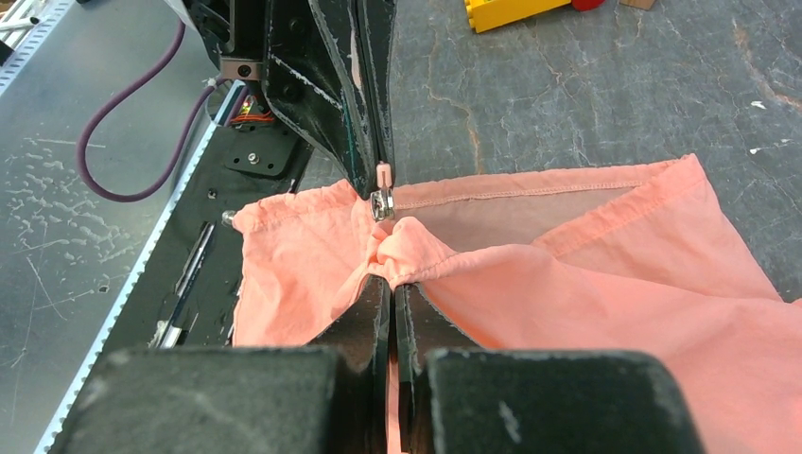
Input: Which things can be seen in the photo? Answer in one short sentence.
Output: There is a salmon-pink cloth, black gripper parts, a purple cable, a thin pen-like tool and a bit of a yellow object.
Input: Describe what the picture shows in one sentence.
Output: Black gripper jaws pinch a salmon-pink cloth over a scuffed grey surface, with another black mechanical arm reaching in from above.
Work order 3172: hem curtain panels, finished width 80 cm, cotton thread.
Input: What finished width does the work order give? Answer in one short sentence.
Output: The finished width is 80 cm.
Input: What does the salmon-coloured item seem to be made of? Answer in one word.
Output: Fabric
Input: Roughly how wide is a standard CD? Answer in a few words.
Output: About 12 centimetres across
